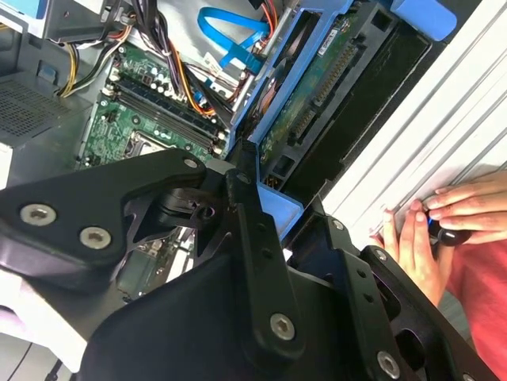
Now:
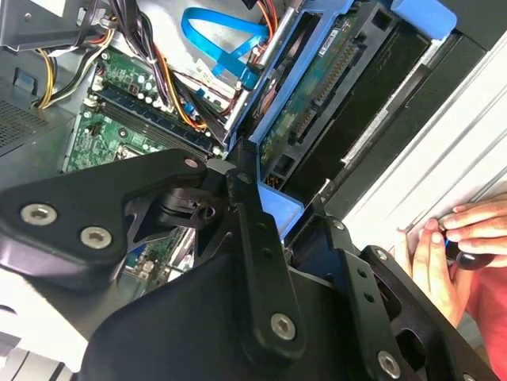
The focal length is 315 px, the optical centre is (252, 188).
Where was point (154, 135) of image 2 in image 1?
[165, 122]
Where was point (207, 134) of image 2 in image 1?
[213, 121]
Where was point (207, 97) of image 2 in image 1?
[213, 87]
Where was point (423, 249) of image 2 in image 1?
[408, 228]
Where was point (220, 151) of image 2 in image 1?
[225, 136]
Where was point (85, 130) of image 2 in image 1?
[102, 117]
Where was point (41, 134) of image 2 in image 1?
[64, 120]
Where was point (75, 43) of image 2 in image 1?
[100, 37]
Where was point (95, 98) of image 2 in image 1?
[112, 87]
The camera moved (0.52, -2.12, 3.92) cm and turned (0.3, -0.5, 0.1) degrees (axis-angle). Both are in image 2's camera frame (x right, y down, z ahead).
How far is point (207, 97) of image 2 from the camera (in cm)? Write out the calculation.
Match in image 1: (213, 87)
Lens distortion: small
Corrected for the turn = (213, 87) rotated by (-0.3, 0.5, -0.1) degrees = (216, 89)
Parallax in x = 216 - 207 = 9 px, too small to triangulate
Estimated depth ≈ 30.4 cm
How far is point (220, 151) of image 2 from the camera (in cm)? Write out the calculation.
Match in image 1: (225, 136)
Lens distortion: small
Corrected for the turn = (225, 136) rotated by (-0.3, 0.5, -0.1) degrees = (228, 138)
Parallax in y = 138 - 151 = -13 px
Pixels from centre = 138 - 188 = -50 px
Depth = (focal length · move down - pixels from centre · move ahead) / parallax = (315 · (-2.12) - (-50) · 3.92) / (-13) = (-667.8 - (-196)) / (-13) = -471.8 / (-13) = 36.3 cm
